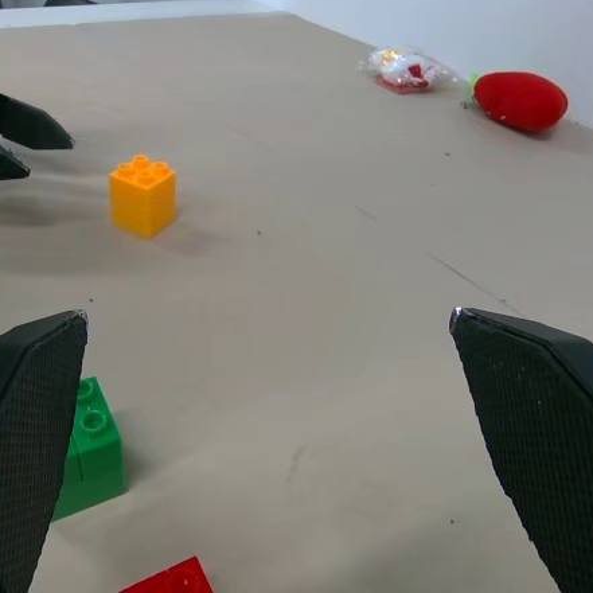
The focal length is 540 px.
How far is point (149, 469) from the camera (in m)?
0.209
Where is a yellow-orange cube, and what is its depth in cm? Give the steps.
Location: (140, 183)
Endpoints: (143, 155), (143, 235)
Apparent size = 235 − 155 = 80 px
Actual size ≈ 5.0 cm
Distance = focal length × actual size ÷ apparent size = 540 × 5.0 ÷ 80 = 33.8 cm
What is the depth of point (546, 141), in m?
0.546
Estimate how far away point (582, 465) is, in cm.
6.7
